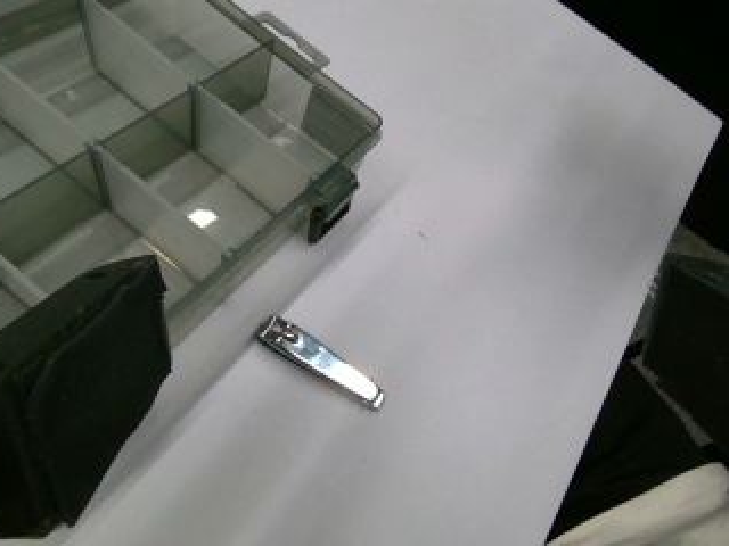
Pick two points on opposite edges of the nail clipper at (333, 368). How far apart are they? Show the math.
Physical span: about 5.8 cm
Edges: (264, 325), (384, 399)
Span in the image = sqrt((384 - 264)^2 + (399 - 325)^2) = 141 px
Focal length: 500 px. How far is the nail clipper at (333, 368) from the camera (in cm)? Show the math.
Depth = focal length * physical span / span in the image = 500 * 5.8 / 141 = 20.6 cm
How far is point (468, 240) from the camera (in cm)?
26.1
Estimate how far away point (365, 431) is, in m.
0.199
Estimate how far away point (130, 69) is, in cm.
21.8
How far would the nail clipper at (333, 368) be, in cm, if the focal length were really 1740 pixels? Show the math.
Depth = focal length * physical span / span in the image = 1740 * 5.8 / 141 = 71.6 cm
